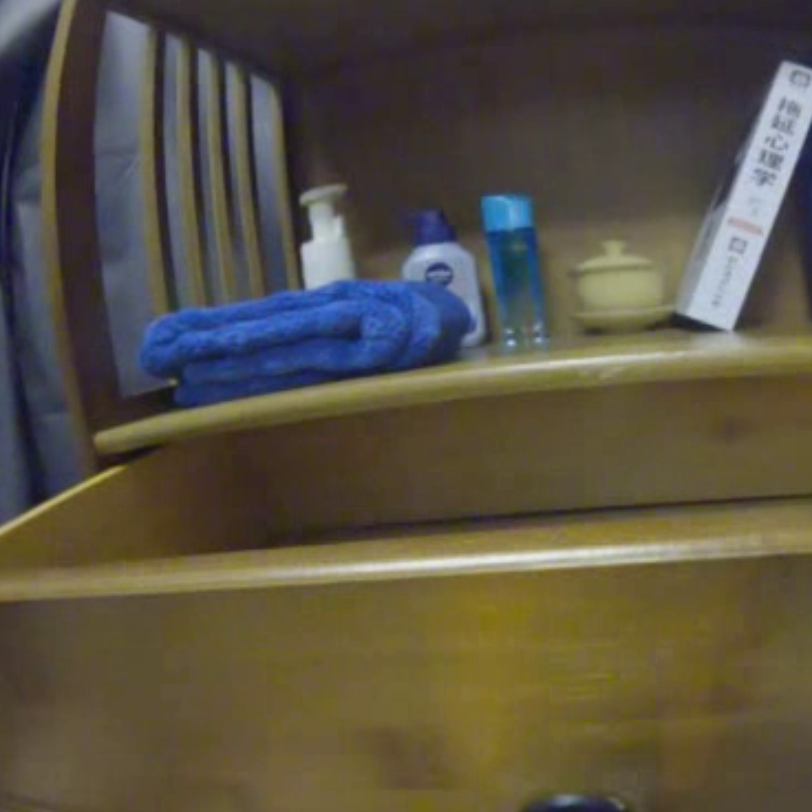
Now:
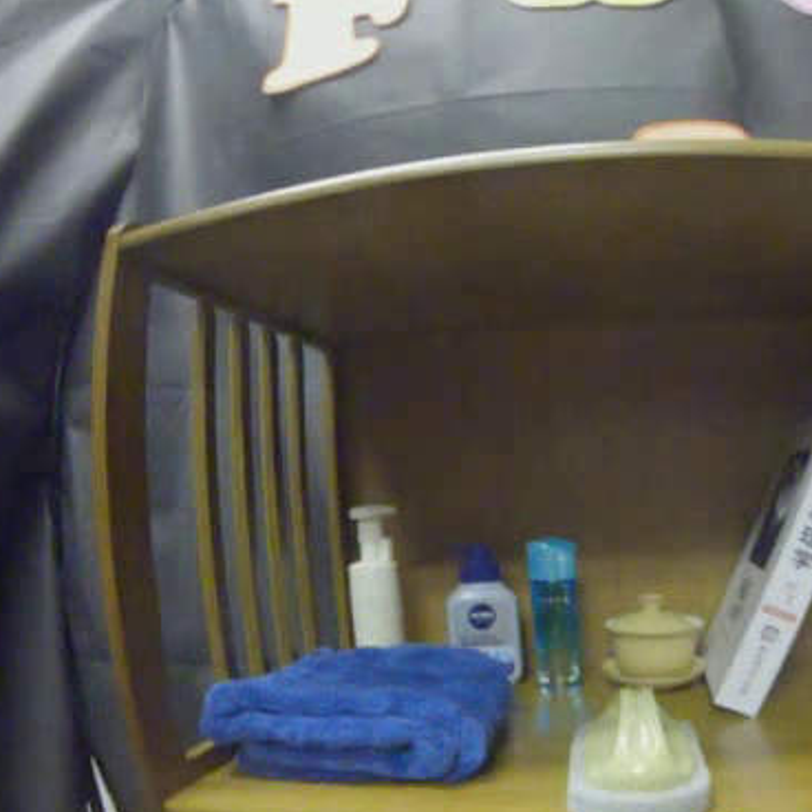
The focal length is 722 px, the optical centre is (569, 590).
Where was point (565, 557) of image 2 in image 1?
[522, 209]
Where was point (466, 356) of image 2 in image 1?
[414, 68]
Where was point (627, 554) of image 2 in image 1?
[588, 222]
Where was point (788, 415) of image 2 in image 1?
[742, 103]
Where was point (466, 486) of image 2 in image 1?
[418, 179]
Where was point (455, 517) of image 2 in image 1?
[408, 208]
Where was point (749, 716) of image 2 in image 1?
[723, 328]
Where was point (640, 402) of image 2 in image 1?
[590, 92]
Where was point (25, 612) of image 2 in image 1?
out of view
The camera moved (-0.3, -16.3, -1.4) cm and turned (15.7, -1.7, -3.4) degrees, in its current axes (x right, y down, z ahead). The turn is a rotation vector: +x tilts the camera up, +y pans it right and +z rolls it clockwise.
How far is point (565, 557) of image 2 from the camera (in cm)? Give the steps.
Same point in image 1: (522, 209)
Lens distortion: too large to triangulate
Estimated depth ≈ 58.2 cm
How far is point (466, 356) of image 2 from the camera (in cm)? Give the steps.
Same point in image 1: (414, 68)
Lens distortion: too large to triangulate
Estimated depth ≈ 65.2 cm
